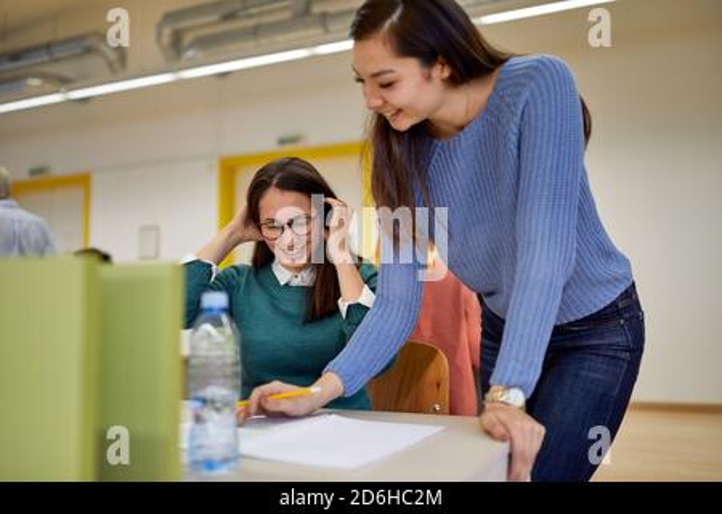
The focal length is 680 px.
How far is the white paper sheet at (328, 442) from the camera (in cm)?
84.7
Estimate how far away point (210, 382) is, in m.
0.750
